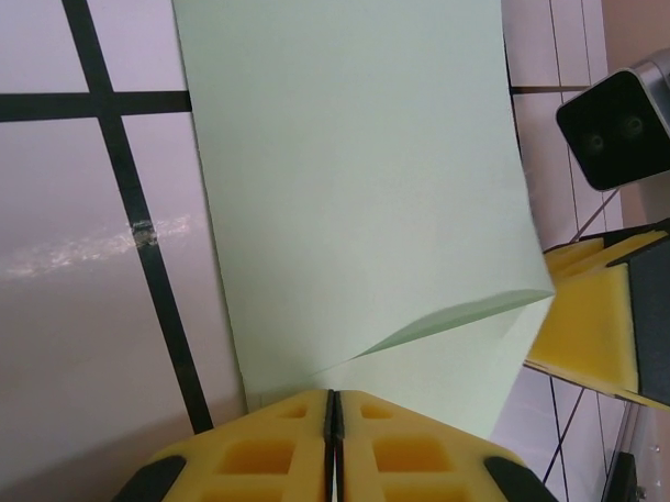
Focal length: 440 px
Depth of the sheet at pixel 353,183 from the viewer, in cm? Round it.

11

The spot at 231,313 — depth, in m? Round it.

0.09

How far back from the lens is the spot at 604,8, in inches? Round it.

18

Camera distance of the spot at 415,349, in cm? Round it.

12

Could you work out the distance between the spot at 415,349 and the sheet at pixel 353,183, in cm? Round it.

5

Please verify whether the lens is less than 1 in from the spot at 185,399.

no

